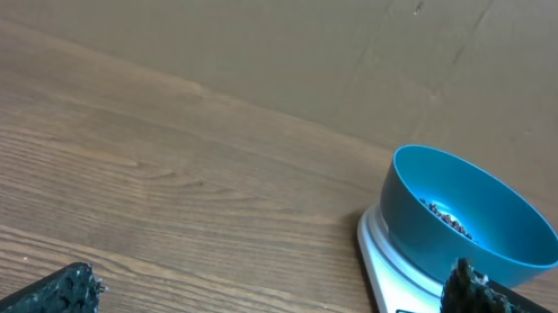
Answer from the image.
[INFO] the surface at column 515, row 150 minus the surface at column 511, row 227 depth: 28.3 cm
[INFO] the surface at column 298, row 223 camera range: 39.1 cm
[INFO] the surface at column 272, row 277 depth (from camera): 31.6 cm
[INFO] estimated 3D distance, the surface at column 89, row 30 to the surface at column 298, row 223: 43.8 cm
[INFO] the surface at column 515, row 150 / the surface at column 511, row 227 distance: 35.0 cm
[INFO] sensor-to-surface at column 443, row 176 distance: 42.7 cm
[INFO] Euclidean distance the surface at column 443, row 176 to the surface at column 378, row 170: 14.6 cm
